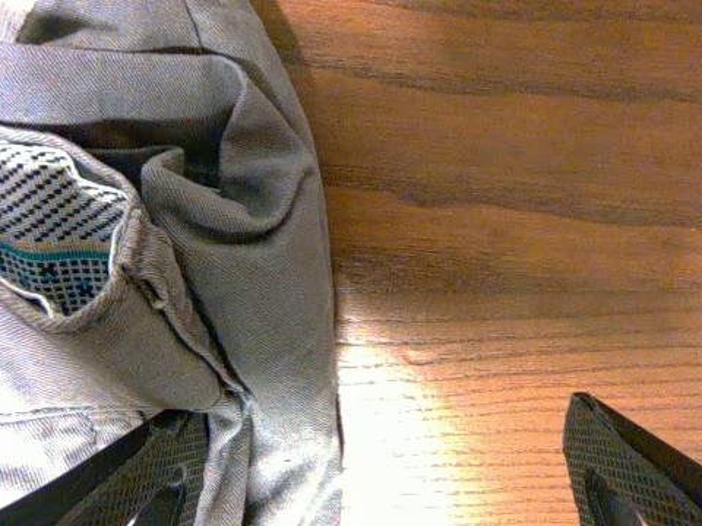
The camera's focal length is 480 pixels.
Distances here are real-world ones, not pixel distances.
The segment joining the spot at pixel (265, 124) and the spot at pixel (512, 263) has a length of 3 in.
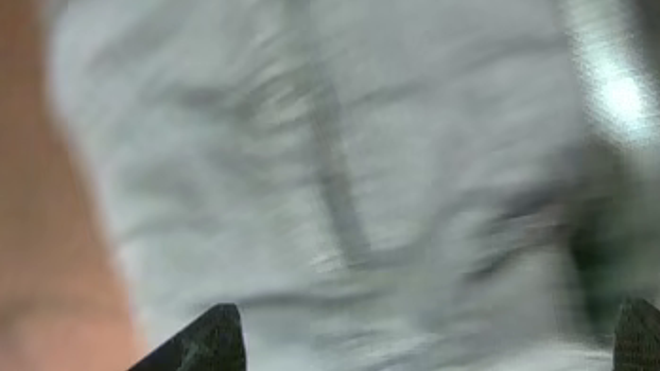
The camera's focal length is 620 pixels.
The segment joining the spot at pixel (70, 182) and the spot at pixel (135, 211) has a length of 2 in.
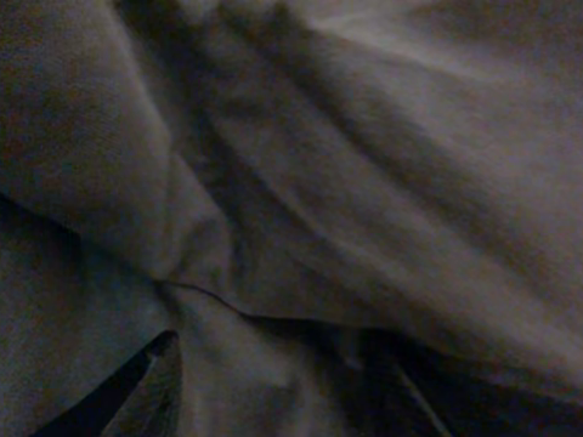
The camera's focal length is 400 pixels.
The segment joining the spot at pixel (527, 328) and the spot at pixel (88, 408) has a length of 3 in.
